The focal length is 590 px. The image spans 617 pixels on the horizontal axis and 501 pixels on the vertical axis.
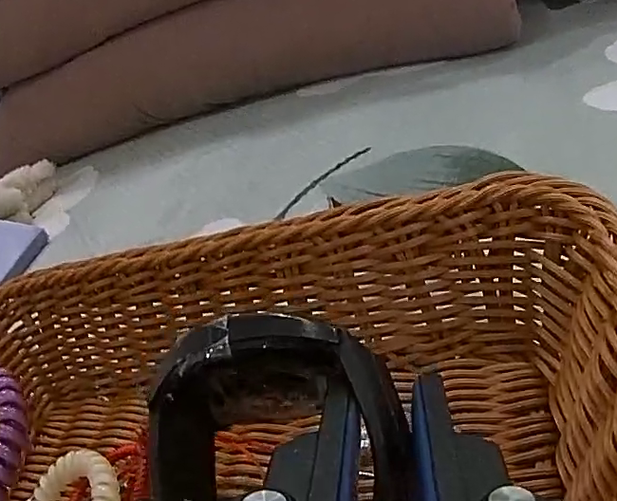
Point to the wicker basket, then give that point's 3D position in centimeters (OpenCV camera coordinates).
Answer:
(612, 331), at (7.9, 2.2, 13.6)

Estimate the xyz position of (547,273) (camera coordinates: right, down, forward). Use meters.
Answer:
(0.079, 0.008, 0.182)

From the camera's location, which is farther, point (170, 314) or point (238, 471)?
point (170, 314)

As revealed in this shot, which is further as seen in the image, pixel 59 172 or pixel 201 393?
pixel 59 172

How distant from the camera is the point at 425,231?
0.200 m

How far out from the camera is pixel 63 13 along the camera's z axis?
51.9 centimetres

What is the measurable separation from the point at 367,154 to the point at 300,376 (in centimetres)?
27.8

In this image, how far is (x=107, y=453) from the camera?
0.739ft

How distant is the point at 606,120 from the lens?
1.046 ft

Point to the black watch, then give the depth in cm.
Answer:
[271,360], 12.3 cm

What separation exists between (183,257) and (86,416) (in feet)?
0.315

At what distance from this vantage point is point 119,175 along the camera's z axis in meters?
0.525

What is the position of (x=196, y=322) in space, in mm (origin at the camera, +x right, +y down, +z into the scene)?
(-47, 29, 237)

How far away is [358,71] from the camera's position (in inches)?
19.98

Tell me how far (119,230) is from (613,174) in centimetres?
34.1

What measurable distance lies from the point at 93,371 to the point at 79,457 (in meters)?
0.075

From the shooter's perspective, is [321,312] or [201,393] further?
[321,312]

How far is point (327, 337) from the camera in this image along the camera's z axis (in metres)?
0.119

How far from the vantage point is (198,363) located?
12.2cm
